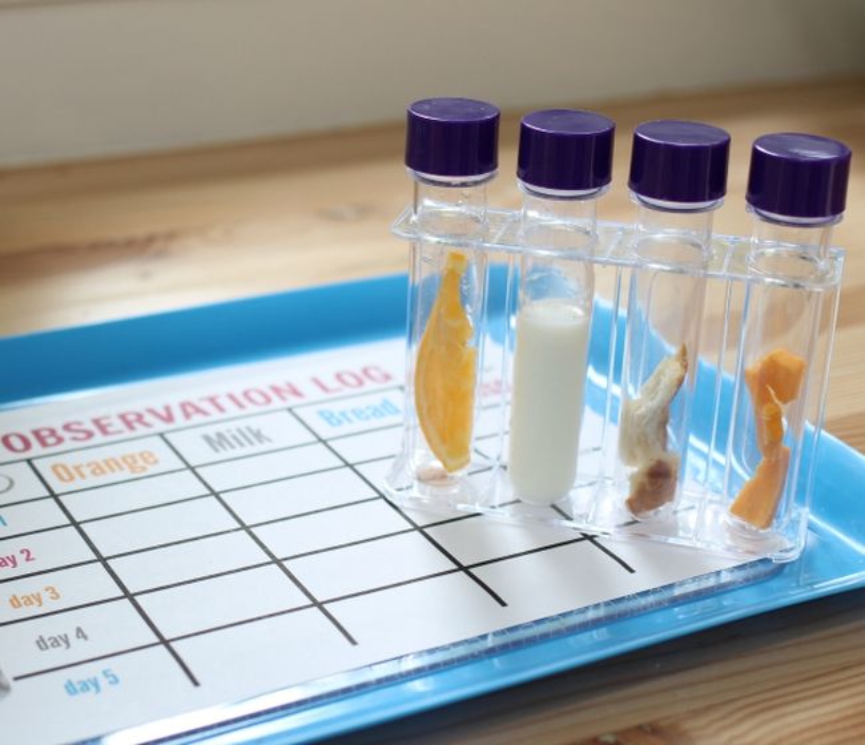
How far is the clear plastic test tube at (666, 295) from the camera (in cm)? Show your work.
Edge pixels: (681, 121), (649, 515)
Physical span ≈ 13.3 cm
Span in pixels = √((681 − 649)² + (515 − 121)²) = 395 px
Focal length ≈ 2370 px
Depth = focal length × physical span / span in pixels = 2370 × 13.3 / 395 = 79.8 cm
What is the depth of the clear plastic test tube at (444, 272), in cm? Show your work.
Edge pixels: (456, 97), (422, 496)
Physical span ≈ 13.8 cm
Span in pixels = √((456 − 422)² + (496 − 97)²) = 400 px
Depth = focal length × physical span / span in pixels = 2370 × 13.8 / 400 = 81.8 cm
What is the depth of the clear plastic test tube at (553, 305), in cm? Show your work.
Edge pixels: (568, 108), (553, 502)
Physical span ≈ 13.4 cm
Span in pixels = √((568 − 553)² + (502 − 108)²) = 394 px
Depth = focal length × physical span / span in pixels = 2370 × 13.4 / 394 = 80.6 cm
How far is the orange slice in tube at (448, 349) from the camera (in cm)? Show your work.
Edge pixels: (451, 251), (450, 474)
Physical span ≈ 7.8 cm
Span in pixels = √((451 − 450)² + (474 − 251)²) = 223 px
Depth = focal length × physical span / span in pixels = 2370 × 7.8 / 223 = 82.9 cm
